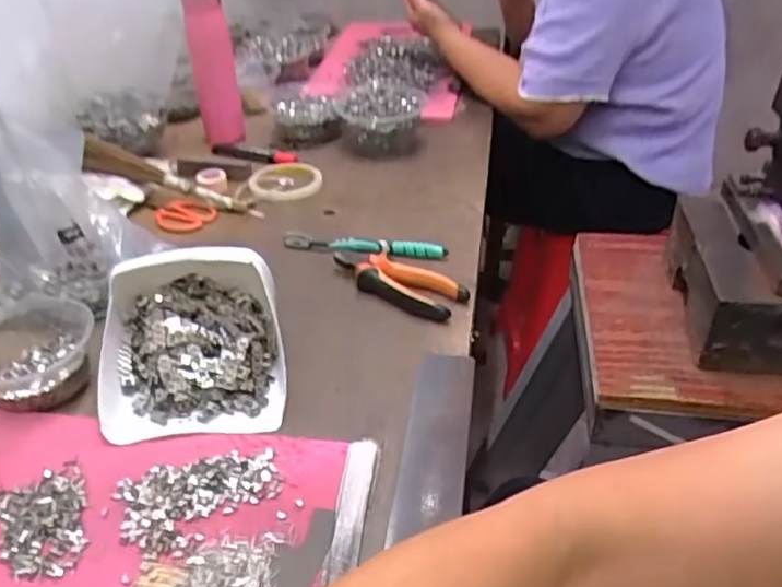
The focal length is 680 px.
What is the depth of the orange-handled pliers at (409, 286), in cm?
69.9
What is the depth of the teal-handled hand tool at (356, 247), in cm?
76.9
